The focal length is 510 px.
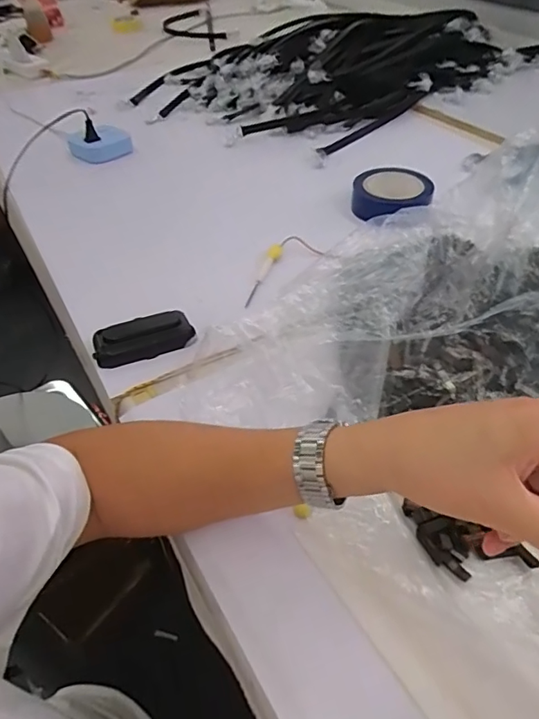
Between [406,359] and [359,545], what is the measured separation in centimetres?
16.1

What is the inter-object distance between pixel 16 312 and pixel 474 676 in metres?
2.079

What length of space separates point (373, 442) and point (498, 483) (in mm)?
72

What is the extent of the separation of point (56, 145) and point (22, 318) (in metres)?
1.289

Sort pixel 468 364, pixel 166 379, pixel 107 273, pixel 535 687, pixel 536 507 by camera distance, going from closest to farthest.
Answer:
1. pixel 536 507
2. pixel 535 687
3. pixel 468 364
4. pixel 166 379
5. pixel 107 273

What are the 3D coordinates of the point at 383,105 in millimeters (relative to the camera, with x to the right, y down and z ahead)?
(230, -513, 1026)

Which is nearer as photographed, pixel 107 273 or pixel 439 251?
pixel 439 251

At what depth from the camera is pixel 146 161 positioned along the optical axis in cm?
96.0

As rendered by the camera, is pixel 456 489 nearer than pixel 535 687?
Yes

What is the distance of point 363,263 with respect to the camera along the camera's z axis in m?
0.527

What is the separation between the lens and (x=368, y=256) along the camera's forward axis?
1.748 ft

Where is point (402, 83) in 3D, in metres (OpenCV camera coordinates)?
(0.270, -0.560, 1.033)

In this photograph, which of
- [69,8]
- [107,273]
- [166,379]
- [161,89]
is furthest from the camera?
[69,8]

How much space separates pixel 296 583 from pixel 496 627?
0.142 meters

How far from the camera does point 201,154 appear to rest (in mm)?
1010

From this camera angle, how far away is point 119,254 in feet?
3.333

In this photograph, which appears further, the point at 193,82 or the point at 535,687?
the point at 193,82

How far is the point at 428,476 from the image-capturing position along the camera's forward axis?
298 millimetres

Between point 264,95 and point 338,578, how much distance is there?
3.216 feet

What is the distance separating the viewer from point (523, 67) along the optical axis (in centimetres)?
113.9

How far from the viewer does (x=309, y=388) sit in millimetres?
478

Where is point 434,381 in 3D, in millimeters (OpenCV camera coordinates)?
(136, 18, 420)

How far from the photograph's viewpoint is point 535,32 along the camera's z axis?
4.000ft
